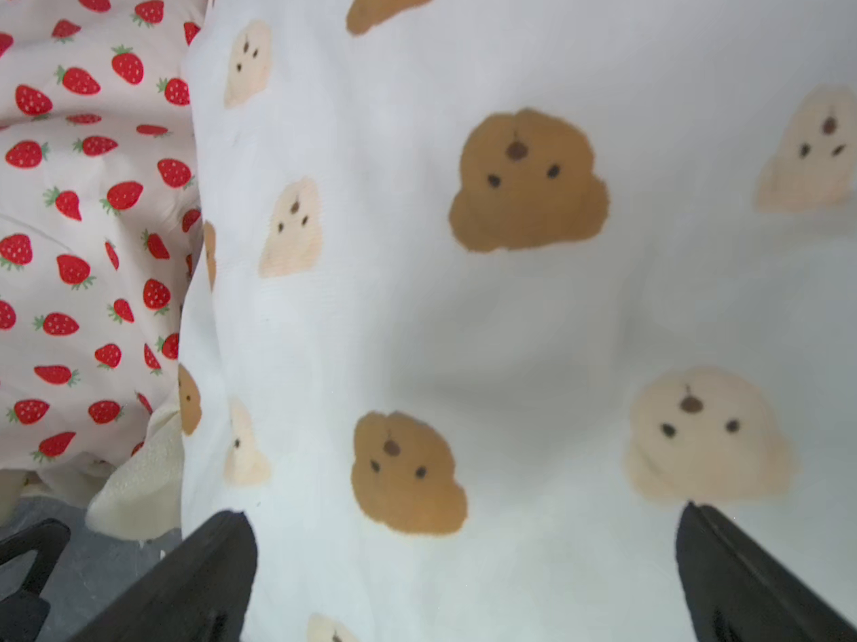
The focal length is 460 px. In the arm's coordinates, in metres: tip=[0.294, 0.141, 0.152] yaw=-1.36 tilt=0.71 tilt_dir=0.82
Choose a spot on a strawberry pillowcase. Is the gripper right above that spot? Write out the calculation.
Strawberry pillowcase: pixel (13, 226)
Spot straight below the gripper: (526, 478)
Error right in the picture ≈ -0.302 m
Error up in the picture ≈ 0.089 m
Picture right, in the arm's axes = (cos(yaw), sin(yaw)) = (cos(-1.36), sin(-1.36)) = (0.209, -0.978)
Picture up, in the arm's axes = (-sin(yaw), cos(yaw)) = (0.978, 0.209)
Move = error right * picture right + error up * picture up = -0.302 * (0.209, -0.978) + 0.089 * (0.978, 0.209) = (0.024, 0.314) m
New position = tip + move = (0.294, 0.141) + (0.024, 0.314) = (0.318, 0.455) m
Length of the move = sqrt(0.024^2 + 0.314^2) = 0.315 m
Lined up (within 0.02 m)? 0.315 >= 0.02, so no
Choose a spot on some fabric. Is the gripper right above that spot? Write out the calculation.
Fabric: pixel (580, 296)
Spot straight below the gripper: (526, 478)
Error right in the picture ≈ 0.014 m
Error up in the picture ≈ 0.048 m
Picture right, in the arm's axes = (cos(yaw), sin(yaw)) = (cos(-1.36), sin(-1.36)) = (0.209, -0.978)
Picture up, in the arm's axes = (-sin(yaw), cos(yaw)) = (0.978, 0.209)
Move = error right * picture right + error up * picture up = 0.014 * (0.209, -0.978) + 0.048 * (0.978, 0.209) = (0.050, -0.004) m
New position = tip + move = (0.294, 0.141) + (0.050, -0.004) = (0.344, 0.137) m
Length of the move = sqrt(0.050^2 + (-0.004)^2) = 0.050 m
Lined up (within 0.02 m)? 0.050 >= 0.02, so no
